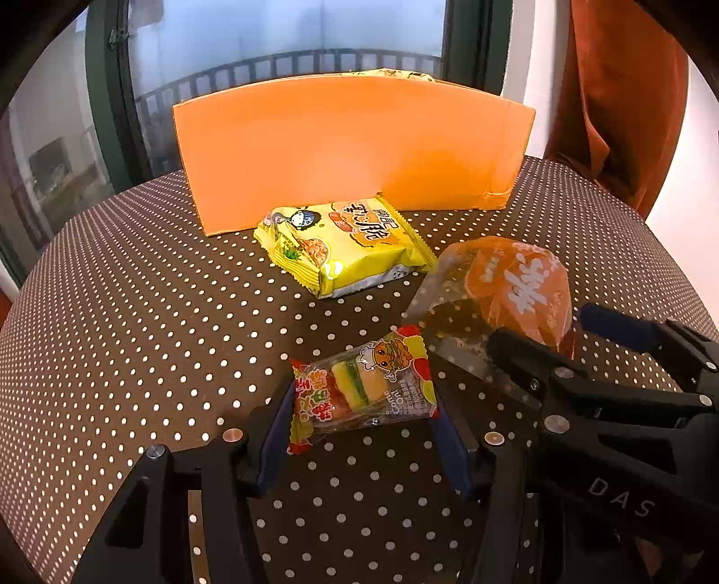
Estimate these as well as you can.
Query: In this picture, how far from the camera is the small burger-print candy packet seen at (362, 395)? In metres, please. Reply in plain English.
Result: The small burger-print candy packet seen at (362, 395) appears at a camera distance of 0.107m.
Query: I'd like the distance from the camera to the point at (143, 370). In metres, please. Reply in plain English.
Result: The point at (143, 370) is at a depth of 0.124m.
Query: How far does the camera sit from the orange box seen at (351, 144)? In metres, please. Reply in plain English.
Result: The orange box seen at (351, 144) sits 0.186m from the camera.
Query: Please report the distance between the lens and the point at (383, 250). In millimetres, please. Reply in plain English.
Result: The distance from the camera to the point at (383, 250) is 162mm.
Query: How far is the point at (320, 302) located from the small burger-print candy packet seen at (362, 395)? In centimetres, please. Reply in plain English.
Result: The real-world distance between the point at (320, 302) and the small burger-print candy packet seen at (362, 395) is approximately 7.1cm.
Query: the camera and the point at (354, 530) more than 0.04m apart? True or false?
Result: True.
